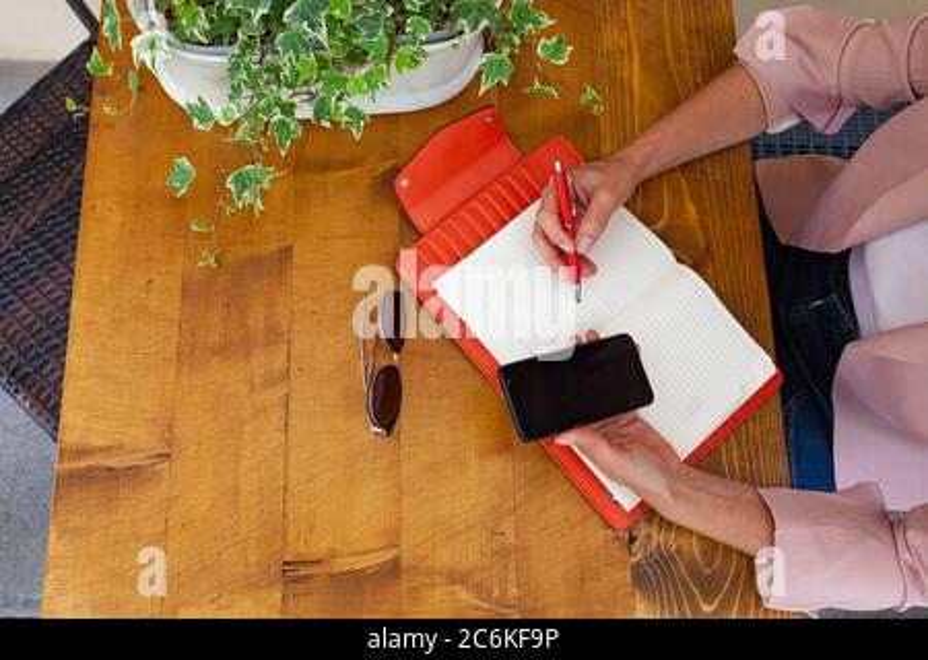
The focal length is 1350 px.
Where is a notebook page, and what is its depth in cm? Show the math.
Pixel: (689, 364)
Opposite edges: (632, 508), (698, 275)
Size in the image = √((698 - 632)² + (508 - 275)²) = 242 px
Real size ≈ 25.1 cm
Depth = focal length × real size / size in the image = 1350 × 25.1 / 242 = 140.0 cm
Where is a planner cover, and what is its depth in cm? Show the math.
Pixel: (475, 215)
Opposite edges: (429, 141), (644, 512)
Size in the image = √((644 - 429)² + (512 - 141)²) = 429 px
Real size ≈ 45.7 cm
Depth = focal length × real size / size in the image = 1350 × 45.7 / 429 = 143.8 cm
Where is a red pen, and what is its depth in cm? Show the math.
Pixel: (568, 225)
Opposite edges: (557, 161), (580, 302)
Size in the image = √((580 - 557)² + (302 - 161)²) = 143 px
Real size ≈ 14.5 cm
Depth = focal length × real size / size in the image = 1350 × 14.5 / 143 = 136.9 cm
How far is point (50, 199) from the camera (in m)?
1.719
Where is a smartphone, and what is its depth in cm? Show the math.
Pixel: (576, 386)
Opposite edges: (510, 405), (644, 370)
Size in the image = √((644 - 510)² + (405 - 370)²) = 138 px
Real size ≈ 13.9 cm
Depth = focal length × real size / size in the image = 1350 × 13.9 / 138 = 136.0 cm
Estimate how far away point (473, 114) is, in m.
1.438
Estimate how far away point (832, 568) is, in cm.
133.8
